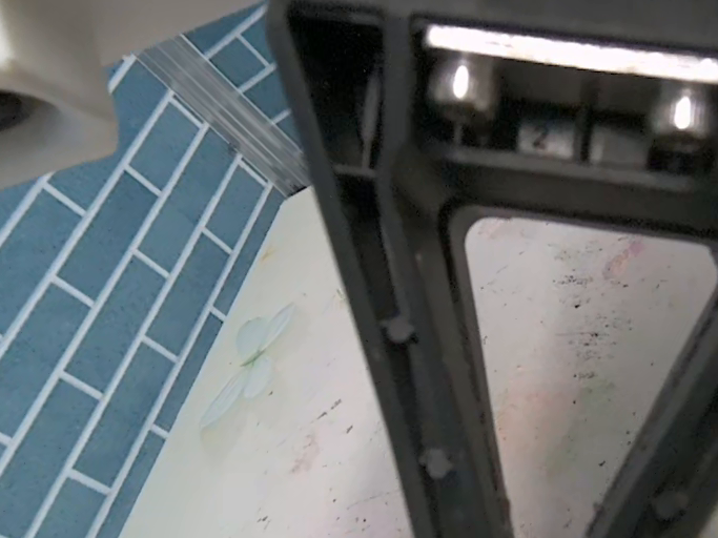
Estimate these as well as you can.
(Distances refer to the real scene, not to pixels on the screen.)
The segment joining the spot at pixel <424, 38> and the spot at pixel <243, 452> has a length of 491 mm.
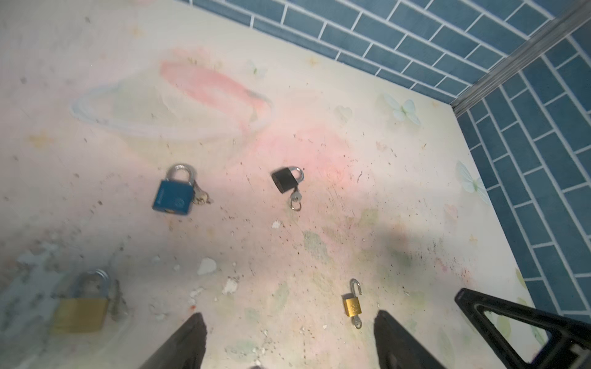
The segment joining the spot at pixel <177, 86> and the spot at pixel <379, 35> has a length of 459 mm.
